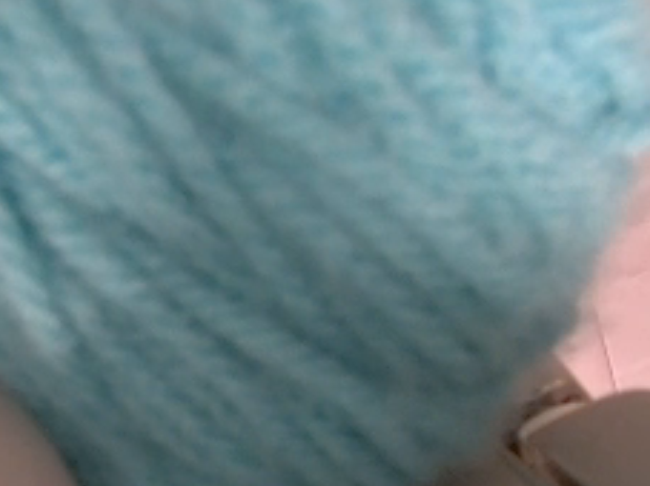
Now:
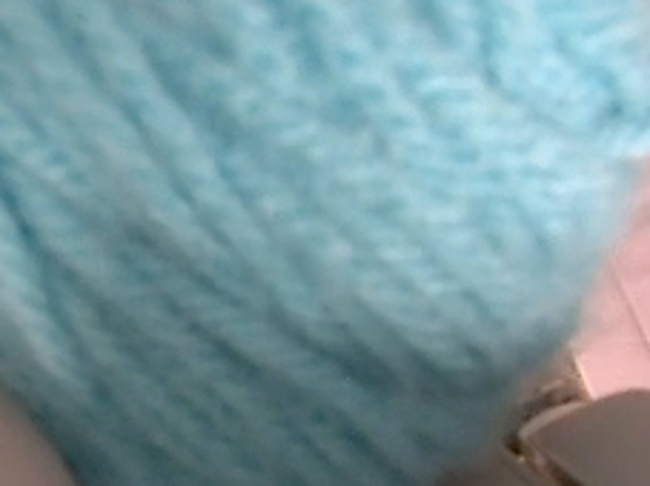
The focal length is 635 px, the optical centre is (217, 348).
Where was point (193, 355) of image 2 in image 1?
moved
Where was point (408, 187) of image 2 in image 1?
moved
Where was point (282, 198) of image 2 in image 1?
moved
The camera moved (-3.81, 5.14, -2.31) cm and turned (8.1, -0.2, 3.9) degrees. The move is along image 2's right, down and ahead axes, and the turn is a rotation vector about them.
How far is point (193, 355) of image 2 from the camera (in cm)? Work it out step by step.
Match in image 1: it moved, so can't triangulate
Estimated depth ≈ 6.5 cm
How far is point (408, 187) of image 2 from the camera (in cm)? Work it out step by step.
Match in image 1: it moved, so can't triangulate
Estimated depth ≈ 6.2 cm
